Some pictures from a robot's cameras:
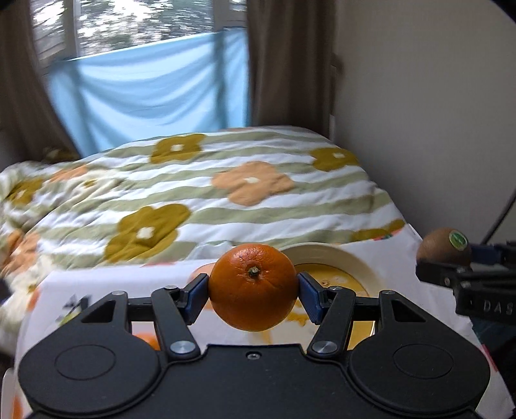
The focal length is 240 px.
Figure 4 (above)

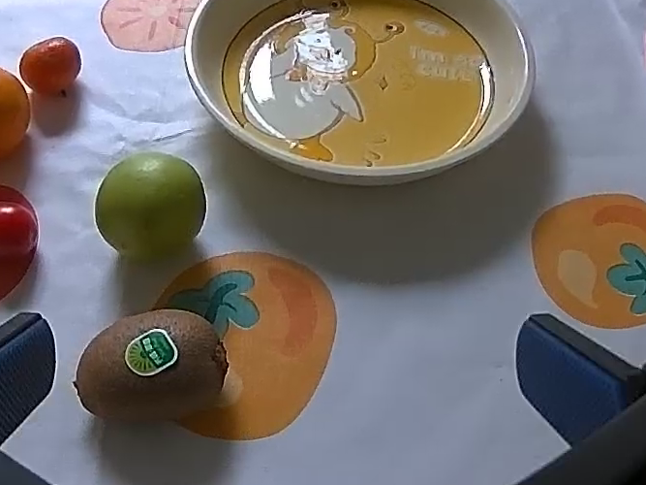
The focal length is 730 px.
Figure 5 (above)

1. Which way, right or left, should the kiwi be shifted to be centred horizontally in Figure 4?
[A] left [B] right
A
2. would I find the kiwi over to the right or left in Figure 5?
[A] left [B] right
A
